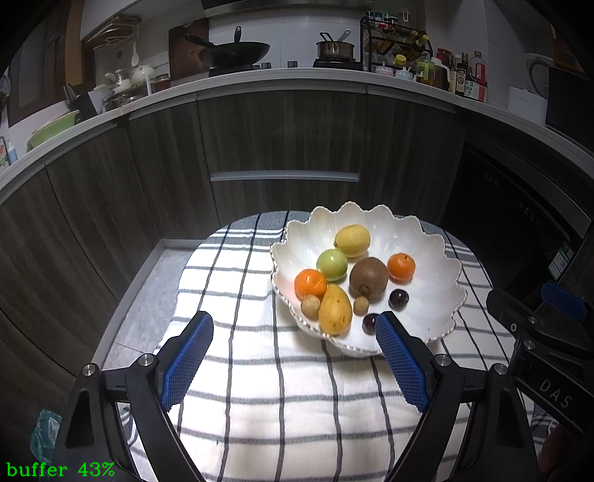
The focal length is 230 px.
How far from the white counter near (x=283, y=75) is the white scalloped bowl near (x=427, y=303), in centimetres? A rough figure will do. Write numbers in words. seventy-three centimetres
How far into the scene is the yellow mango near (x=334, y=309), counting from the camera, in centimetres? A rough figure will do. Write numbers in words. twenty-five centimetres
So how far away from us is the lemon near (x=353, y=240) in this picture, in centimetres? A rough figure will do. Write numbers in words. thirty-five centimetres
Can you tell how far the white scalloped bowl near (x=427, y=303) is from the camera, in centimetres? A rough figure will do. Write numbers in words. thirty centimetres
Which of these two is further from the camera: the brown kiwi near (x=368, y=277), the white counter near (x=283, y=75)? the white counter
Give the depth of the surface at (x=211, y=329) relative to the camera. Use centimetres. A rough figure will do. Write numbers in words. eleven centimetres
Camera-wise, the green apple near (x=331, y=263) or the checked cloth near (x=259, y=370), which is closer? the checked cloth
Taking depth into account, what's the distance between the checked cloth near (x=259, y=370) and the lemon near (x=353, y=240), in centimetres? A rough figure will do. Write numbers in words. twenty-three centimetres
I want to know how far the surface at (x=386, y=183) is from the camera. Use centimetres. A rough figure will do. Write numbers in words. eighty-one centimetres
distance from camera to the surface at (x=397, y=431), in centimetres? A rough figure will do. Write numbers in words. eighteen centimetres
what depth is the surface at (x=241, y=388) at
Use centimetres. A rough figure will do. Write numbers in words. twenty-three centimetres
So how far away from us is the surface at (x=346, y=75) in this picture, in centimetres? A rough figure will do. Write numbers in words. fifty-four centimetres
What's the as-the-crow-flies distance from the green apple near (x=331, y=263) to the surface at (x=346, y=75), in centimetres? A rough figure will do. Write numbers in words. sixty-two centimetres
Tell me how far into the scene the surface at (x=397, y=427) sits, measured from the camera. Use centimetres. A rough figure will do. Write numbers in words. eighteen centimetres
